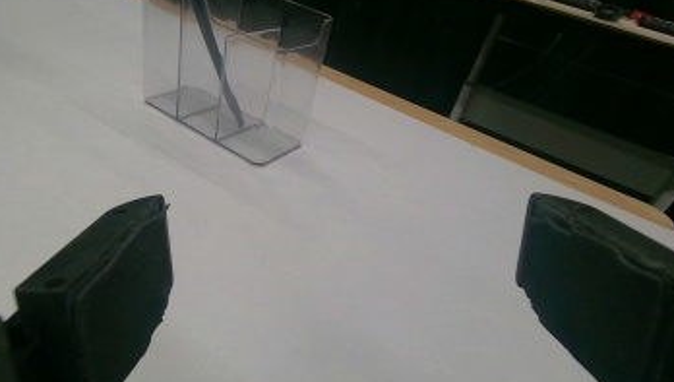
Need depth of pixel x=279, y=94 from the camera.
28.8 cm
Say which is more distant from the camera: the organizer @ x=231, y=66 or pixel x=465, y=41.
Pixel x=465, y=41
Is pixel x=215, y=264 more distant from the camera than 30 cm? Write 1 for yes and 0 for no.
0
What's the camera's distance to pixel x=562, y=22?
101.7 cm
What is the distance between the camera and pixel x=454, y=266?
26.7 cm
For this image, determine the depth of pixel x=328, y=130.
37.7 cm
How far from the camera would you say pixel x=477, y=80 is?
164.9 cm
